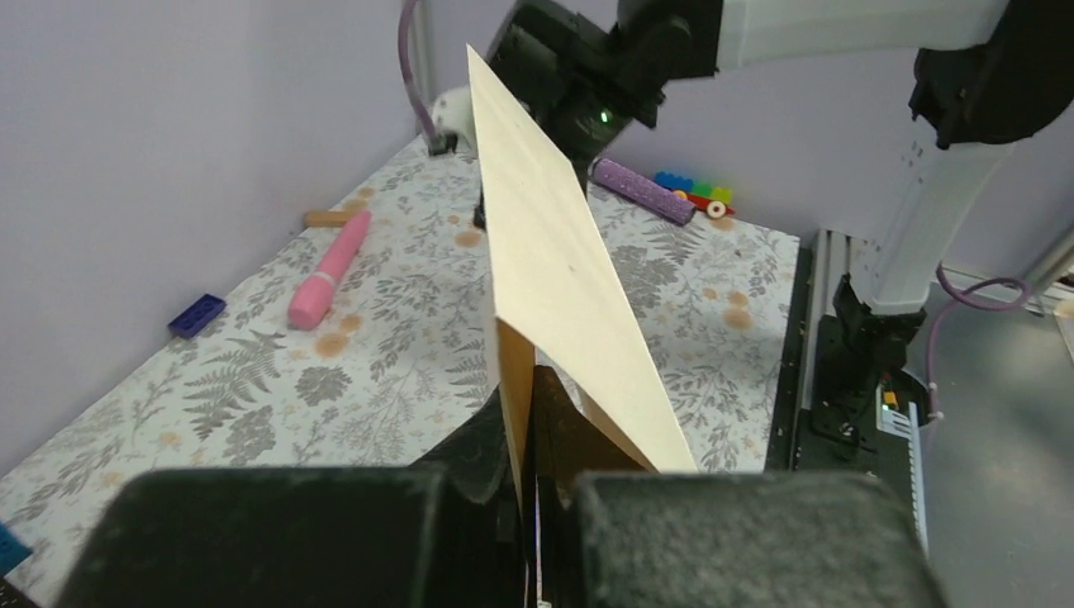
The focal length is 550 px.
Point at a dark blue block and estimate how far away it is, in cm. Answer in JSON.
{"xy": [188, 323], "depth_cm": 66.7}
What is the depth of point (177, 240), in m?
0.639
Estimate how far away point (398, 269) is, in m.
0.775
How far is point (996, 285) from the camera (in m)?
0.806
